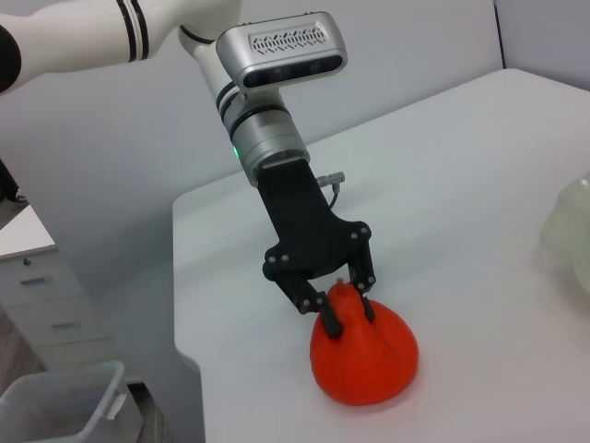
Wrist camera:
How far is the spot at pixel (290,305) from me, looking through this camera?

roughly 553 millimeters

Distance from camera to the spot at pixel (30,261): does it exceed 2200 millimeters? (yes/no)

no

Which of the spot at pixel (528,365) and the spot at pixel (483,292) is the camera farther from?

the spot at pixel (483,292)

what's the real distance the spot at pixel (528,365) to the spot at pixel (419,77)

roughly 625 millimeters

